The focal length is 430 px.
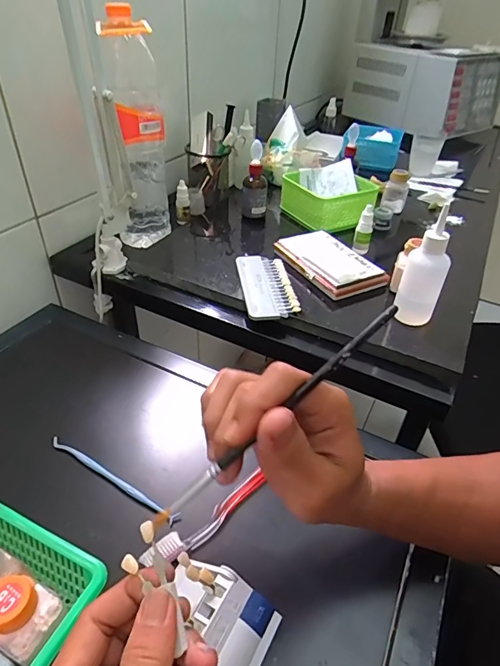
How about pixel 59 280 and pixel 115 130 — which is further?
pixel 59 280

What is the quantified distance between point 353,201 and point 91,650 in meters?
0.685

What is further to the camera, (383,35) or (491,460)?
(383,35)

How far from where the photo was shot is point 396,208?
2.693 feet

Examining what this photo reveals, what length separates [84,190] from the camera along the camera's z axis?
0.644m

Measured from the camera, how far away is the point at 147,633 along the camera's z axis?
21.2 cm

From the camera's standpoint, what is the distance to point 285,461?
0.233 metres

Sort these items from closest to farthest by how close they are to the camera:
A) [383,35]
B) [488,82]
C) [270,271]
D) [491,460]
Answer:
[491,460] < [270,271] < [488,82] < [383,35]

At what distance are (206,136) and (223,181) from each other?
0.090 m

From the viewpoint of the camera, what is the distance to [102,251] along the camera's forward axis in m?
0.621

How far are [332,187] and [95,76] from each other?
44.2cm

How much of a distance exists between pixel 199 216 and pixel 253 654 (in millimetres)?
722

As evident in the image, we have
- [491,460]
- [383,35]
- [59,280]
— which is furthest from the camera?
[383,35]

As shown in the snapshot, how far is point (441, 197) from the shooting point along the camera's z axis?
0.875 m

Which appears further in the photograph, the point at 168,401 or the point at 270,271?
the point at 270,271

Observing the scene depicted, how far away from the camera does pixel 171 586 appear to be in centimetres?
23.5

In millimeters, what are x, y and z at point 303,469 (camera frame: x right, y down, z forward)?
(30, 76, 237)

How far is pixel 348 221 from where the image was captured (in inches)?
29.13

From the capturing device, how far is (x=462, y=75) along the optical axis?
130.9 cm

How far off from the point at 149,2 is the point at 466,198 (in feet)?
2.801

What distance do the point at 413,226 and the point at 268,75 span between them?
648 millimetres

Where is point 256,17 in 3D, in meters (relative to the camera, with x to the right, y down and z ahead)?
(0.015, -0.796, 1.077)

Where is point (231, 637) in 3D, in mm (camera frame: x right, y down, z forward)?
(-13, 223, 311)
